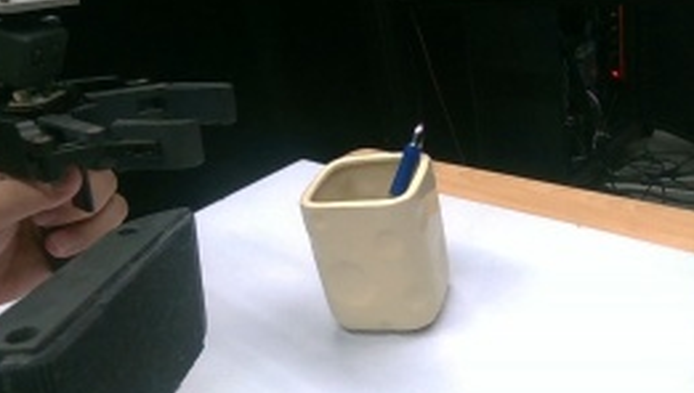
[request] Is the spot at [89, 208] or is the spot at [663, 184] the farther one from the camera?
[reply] The spot at [663, 184] is deeper.
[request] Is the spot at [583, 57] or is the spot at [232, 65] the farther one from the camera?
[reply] The spot at [583, 57] is deeper.
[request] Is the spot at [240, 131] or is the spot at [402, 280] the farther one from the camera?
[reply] The spot at [240, 131] is deeper.
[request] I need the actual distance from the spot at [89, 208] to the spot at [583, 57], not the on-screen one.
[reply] ~182 cm
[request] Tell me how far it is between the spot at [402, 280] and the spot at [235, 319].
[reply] Roughly 16 cm in a straight line.
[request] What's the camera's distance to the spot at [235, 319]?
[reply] 47 cm, roughly.
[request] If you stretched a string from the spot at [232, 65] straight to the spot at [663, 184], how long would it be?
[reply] Roughly 137 cm in a straight line.
